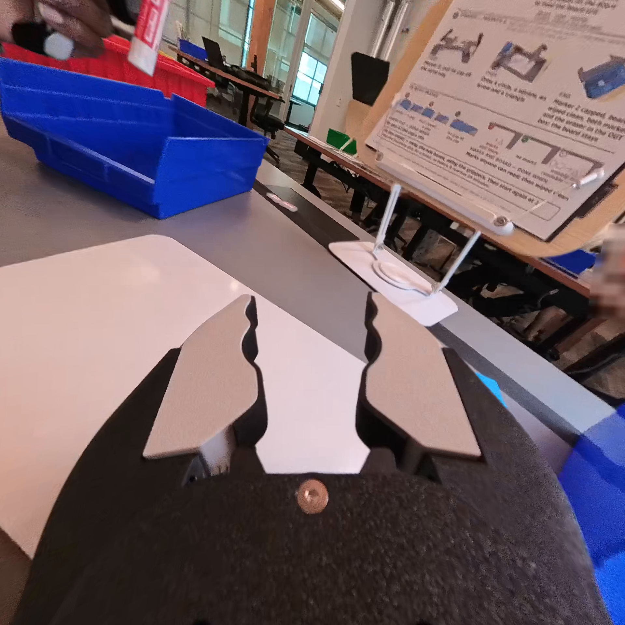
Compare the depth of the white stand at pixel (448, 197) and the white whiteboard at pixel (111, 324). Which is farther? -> The white stand.
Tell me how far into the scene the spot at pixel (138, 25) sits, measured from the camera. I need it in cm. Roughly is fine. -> Approx. 21 centimeters.
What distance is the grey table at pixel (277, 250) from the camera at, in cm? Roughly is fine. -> Approx. 40 centimeters.
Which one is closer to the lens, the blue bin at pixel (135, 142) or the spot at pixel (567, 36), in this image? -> The spot at pixel (567, 36).
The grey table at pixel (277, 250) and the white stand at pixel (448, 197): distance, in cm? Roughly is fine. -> Approx. 24 centimeters.
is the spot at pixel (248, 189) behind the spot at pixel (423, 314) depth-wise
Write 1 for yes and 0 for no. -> 1
